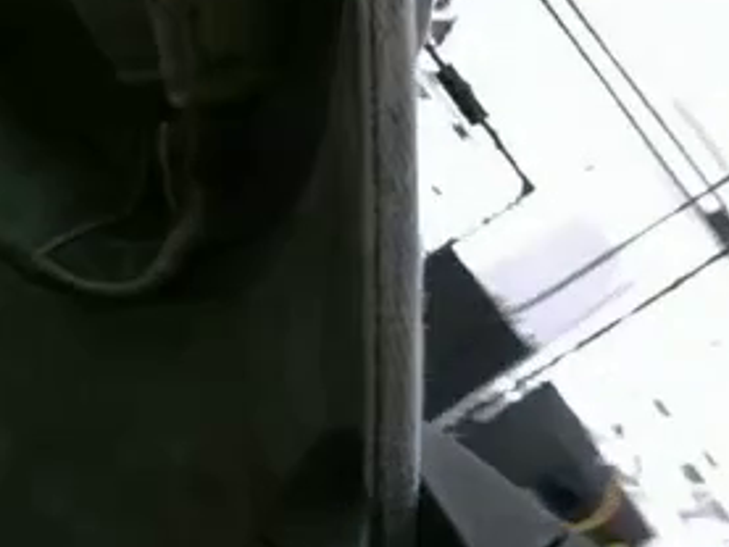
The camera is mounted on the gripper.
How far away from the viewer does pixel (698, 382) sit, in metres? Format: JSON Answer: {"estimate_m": 3.08}
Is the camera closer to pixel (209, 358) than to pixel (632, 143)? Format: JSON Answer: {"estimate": true}
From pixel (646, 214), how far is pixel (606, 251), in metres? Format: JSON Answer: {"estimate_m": 0.18}
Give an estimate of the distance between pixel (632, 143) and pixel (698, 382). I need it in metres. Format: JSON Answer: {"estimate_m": 0.87}
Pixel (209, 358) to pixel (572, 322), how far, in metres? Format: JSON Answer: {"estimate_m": 3.04}
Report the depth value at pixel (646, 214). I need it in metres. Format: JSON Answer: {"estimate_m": 3.06}
